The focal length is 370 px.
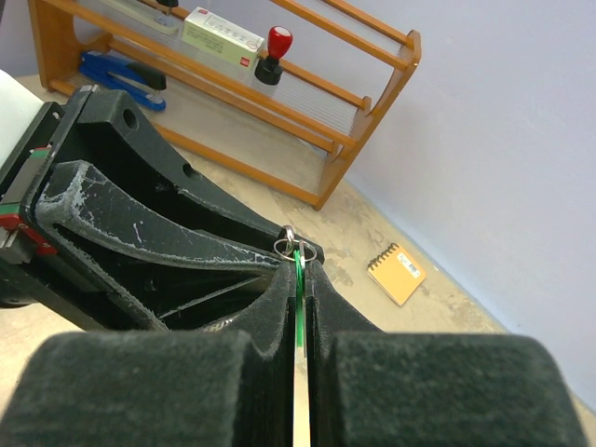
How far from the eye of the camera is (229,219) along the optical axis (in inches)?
6.37

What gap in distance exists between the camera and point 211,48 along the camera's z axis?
1.787 ft

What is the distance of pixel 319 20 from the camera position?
0.430 meters

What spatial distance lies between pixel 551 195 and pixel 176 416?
2.191 feet

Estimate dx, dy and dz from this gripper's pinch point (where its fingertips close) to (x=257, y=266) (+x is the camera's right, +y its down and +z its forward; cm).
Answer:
(-1.9, 0.1, 1.1)

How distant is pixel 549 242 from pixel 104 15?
2.500 feet

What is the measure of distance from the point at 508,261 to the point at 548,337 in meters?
0.164

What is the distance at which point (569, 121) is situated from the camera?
510 mm

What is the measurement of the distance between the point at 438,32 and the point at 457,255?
39.6 cm

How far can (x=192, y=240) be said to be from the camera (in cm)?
14.3

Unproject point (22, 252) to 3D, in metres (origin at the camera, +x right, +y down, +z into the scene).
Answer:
(-0.084, 0.007, 0.108)

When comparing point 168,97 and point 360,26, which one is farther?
point 168,97

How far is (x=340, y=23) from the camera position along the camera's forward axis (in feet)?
1.604

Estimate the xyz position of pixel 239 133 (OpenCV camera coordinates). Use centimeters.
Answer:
(-12.5, -18.3, 70.7)

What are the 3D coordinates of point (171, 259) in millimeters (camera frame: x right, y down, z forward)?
(-48, 11, 134)

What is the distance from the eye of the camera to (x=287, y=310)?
9.3 centimetres

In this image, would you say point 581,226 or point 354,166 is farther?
point 354,166

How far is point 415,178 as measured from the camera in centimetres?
69.3

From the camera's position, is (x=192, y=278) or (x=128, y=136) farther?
(x=192, y=278)

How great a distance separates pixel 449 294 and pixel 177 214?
0.625m

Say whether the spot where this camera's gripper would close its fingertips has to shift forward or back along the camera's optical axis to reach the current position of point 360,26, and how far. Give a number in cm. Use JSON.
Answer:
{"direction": "forward", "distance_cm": 34.7}

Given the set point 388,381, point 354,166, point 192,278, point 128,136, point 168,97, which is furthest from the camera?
point 354,166

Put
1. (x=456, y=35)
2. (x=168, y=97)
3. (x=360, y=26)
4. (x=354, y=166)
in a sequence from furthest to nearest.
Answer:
(x=354, y=166)
(x=168, y=97)
(x=456, y=35)
(x=360, y=26)

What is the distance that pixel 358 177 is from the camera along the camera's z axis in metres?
0.767

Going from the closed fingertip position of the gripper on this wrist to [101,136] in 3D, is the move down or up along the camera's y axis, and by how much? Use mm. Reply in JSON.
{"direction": "up", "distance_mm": 48}

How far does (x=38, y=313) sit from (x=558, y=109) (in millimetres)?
715

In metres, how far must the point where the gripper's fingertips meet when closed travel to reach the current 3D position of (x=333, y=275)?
0.451
